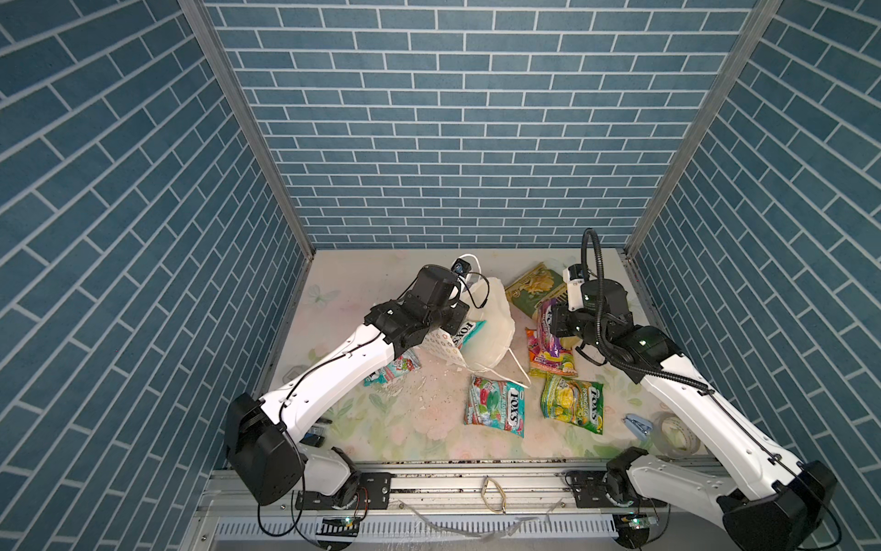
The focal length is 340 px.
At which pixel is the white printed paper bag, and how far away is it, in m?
(488, 351), 0.881 m
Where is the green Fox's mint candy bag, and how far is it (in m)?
(409, 362), 0.927 m
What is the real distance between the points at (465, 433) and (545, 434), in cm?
19.6
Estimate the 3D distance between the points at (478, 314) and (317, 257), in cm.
64.4
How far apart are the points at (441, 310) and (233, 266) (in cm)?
58.1
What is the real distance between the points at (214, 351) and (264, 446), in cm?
52.0
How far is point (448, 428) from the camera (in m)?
0.84
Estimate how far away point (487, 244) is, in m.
1.25
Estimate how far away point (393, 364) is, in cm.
91.5
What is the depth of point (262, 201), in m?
1.00
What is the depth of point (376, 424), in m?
0.85
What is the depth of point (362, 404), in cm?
88.0
